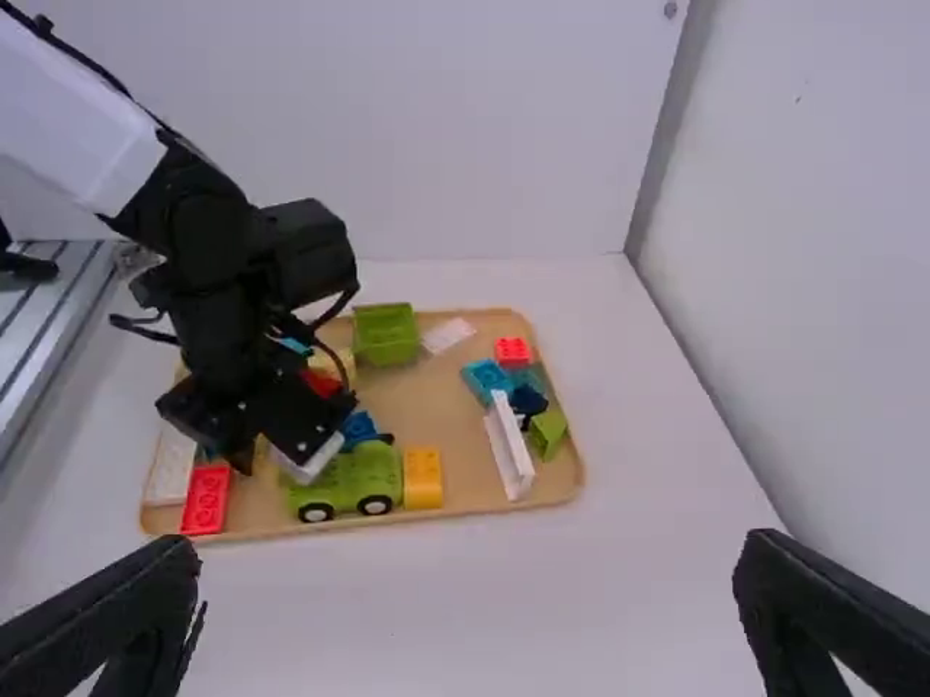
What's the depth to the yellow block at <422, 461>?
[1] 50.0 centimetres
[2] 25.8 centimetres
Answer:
[1] 50.0 centimetres
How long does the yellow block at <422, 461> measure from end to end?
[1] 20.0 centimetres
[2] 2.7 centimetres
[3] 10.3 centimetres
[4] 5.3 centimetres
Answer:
[4] 5.3 centimetres
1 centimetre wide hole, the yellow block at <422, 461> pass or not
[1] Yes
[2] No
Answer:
[2] No
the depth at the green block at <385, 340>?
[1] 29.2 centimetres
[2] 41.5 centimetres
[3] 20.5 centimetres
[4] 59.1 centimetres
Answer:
[4] 59.1 centimetres
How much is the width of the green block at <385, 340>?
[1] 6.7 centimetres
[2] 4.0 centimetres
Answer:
[1] 6.7 centimetres
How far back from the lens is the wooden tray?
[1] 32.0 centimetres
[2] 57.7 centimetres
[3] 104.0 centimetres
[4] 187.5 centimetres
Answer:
[2] 57.7 centimetres
